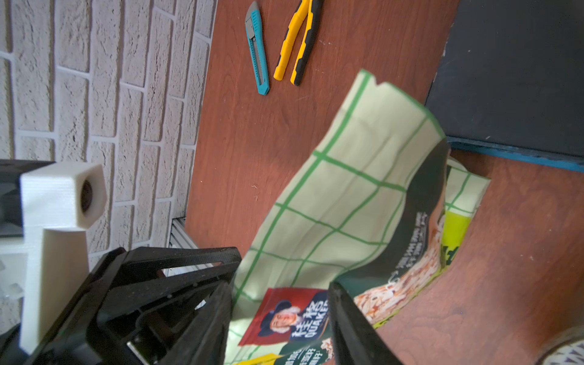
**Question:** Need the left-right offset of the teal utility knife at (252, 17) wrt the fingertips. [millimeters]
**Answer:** Left: 56 millimeters

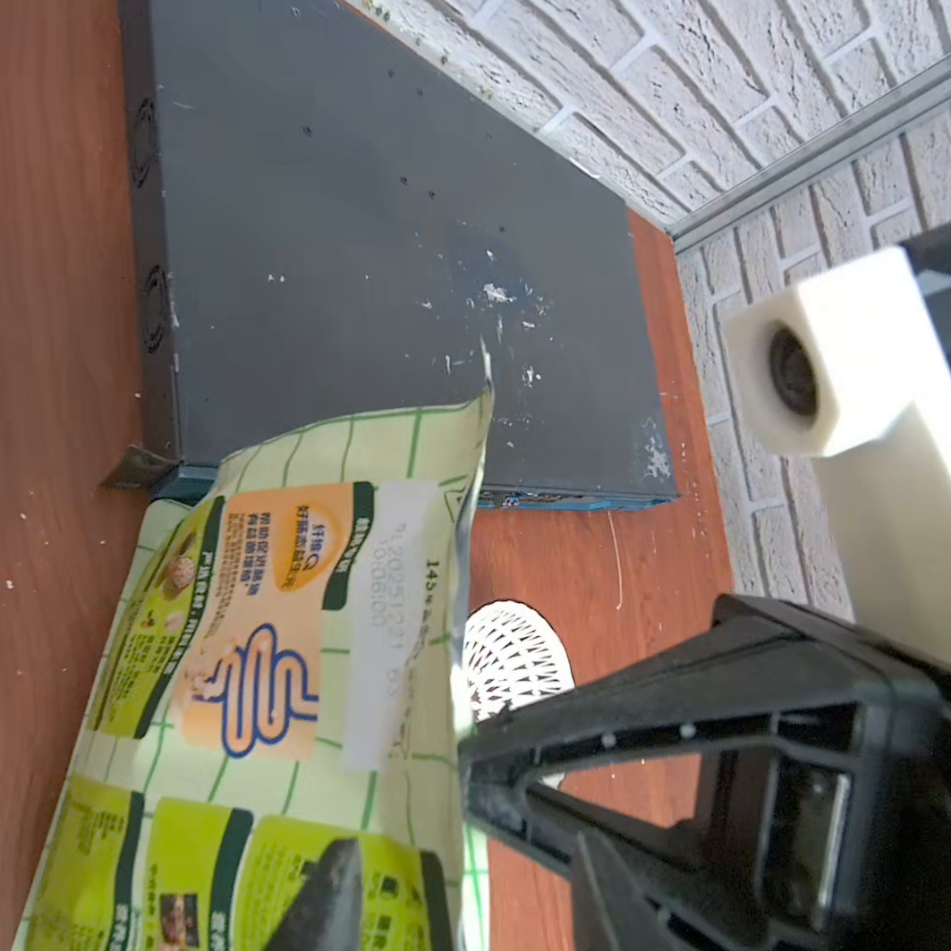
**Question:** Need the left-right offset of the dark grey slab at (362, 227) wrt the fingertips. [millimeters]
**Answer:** Left: 62 millimeters

